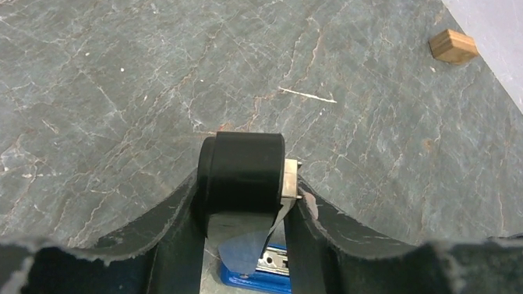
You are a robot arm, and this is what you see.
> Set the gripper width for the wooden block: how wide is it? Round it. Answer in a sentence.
I'd put it at 4 cm.
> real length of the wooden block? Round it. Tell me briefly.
About 7 cm, I think.
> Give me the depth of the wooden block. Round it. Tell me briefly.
Somewhere near 45 cm.
